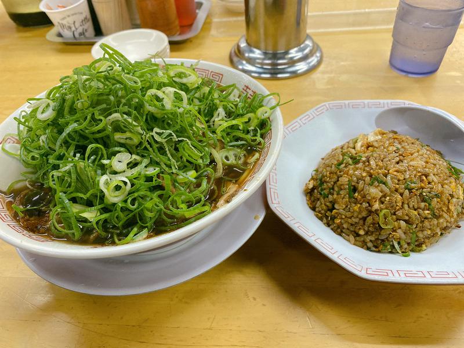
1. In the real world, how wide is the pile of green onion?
171 millimetres
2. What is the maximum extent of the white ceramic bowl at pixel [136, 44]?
95 millimetres
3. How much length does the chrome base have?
110 millimetres
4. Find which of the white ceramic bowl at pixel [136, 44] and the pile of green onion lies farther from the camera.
The white ceramic bowl
